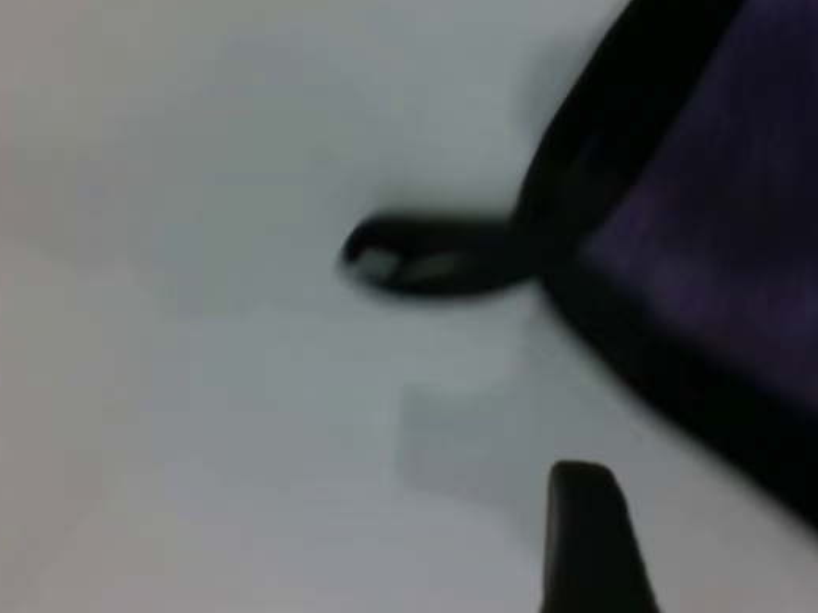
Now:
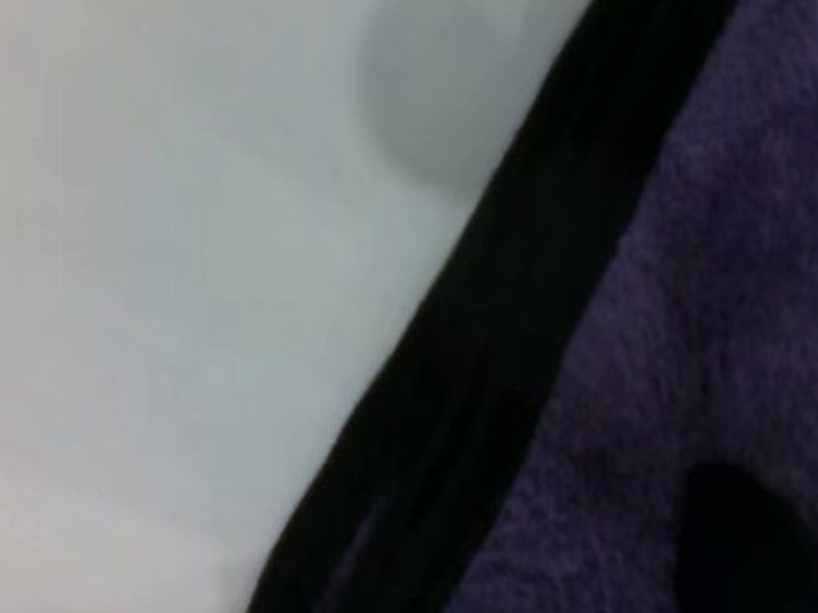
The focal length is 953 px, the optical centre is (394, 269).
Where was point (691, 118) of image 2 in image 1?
out of view
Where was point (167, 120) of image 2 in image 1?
out of view
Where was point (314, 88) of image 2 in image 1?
out of view
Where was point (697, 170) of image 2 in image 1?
out of view
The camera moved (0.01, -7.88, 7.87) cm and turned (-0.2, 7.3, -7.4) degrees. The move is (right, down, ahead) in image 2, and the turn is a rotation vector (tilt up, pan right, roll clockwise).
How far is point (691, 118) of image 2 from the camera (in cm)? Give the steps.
Match in image 1: out of view, so can't triangulate
Estimated depth ≈ 12.8 cm
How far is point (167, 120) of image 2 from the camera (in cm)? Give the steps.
Match in image 1: out of view, so can't triangulate
Estimated depth ≈ 12.6 cm
